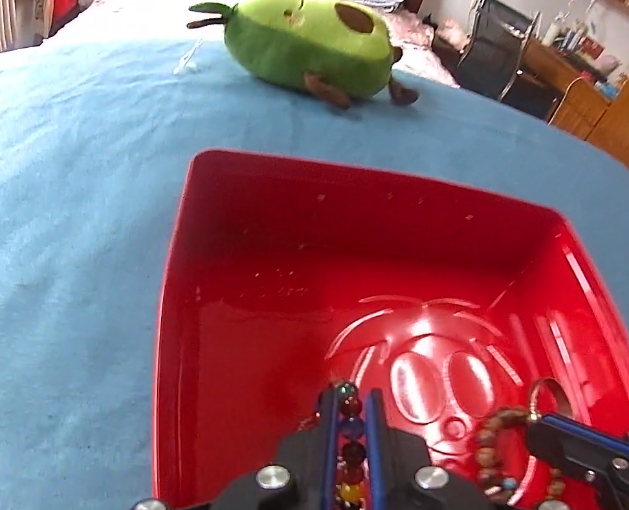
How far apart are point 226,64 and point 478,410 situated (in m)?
0.423

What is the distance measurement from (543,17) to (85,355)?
3.274 metres

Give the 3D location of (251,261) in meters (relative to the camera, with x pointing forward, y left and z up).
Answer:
(0.241, 0.038, -0.003)

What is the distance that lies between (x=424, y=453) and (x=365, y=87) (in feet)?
1.253

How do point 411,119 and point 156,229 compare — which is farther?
point 411,119

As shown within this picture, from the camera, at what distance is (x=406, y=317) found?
0.791ft

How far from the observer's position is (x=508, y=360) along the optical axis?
23.7 centimetres

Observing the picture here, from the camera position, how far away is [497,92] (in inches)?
74.26

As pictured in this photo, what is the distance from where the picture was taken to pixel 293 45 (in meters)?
0.351

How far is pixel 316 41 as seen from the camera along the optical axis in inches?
13.76

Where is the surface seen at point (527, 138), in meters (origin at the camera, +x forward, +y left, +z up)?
(0.501, -0.301, 0.180)

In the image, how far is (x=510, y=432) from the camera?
0.654 feet

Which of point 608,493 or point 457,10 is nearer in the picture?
point 608,493

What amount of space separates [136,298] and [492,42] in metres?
2.331

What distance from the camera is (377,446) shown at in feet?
0.278

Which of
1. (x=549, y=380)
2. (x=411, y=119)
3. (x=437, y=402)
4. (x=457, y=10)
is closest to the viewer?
(x=437, y=402)

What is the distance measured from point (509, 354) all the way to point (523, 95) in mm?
2135

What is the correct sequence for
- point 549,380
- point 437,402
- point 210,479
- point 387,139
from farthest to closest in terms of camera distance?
point 387,139 → point 549,380 → point 437,402 → point 210,479

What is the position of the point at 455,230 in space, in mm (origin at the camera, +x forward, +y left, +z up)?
(257, -94, 18)

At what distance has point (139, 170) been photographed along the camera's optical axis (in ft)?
0.896

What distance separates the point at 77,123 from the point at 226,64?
0.616ft

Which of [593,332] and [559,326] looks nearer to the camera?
[593,332]

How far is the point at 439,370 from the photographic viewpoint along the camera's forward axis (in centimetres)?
22.1
